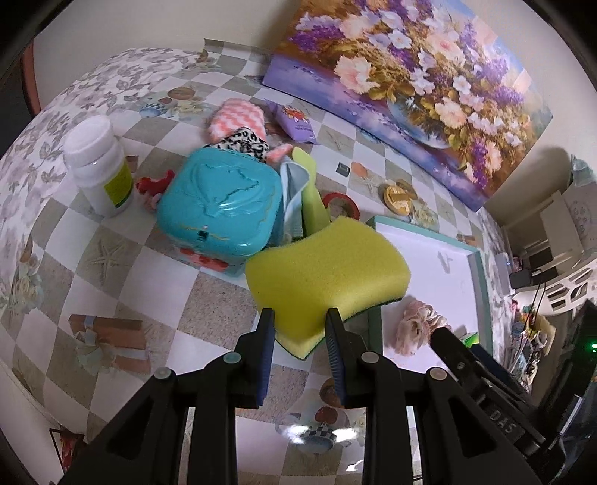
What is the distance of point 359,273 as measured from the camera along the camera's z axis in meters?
0.13

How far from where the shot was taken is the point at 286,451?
16.5 cm

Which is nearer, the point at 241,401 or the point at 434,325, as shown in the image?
the point at 241,401

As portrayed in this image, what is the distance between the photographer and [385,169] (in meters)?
0.36

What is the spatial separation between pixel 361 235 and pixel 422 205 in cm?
29.4

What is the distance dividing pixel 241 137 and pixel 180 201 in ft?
0.37

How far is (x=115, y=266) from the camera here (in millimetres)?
173

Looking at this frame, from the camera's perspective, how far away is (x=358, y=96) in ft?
1.11

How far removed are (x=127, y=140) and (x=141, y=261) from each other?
186 millimetres

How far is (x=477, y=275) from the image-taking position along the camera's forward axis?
0.35m

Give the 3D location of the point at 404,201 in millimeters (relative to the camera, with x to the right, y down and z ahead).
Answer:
(166, -85, 321)

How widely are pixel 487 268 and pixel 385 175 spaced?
34.3cm

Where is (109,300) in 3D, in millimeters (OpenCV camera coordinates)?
(-179, 43, 160)

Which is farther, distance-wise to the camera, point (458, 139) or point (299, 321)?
point (458, 139)

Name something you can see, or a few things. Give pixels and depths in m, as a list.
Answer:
- thick yellow foam sponge [328,274]: 0.131 m

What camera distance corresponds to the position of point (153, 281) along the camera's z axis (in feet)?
0.61

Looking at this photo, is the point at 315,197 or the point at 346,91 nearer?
the point at 315,197

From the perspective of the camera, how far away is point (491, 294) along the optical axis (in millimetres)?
377
